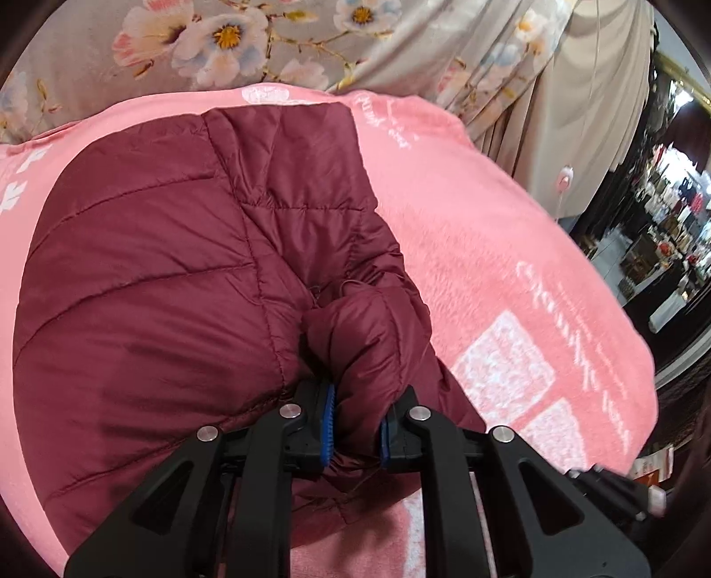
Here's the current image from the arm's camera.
* **the spot at pixel column 227, row 150 → the spot at pixel column 225, row 382 length (metres):** 0.118
* **maroon quilted jacket pixel:** column 155, row 289
* **the spot at pixel column 291, row 346 distance from lens (metres):** 0.110
* **farther item, the pink blanket at column 489, row 266 vs the spot at pixel column 377, row 146:** spot at pixel column 377, row 146
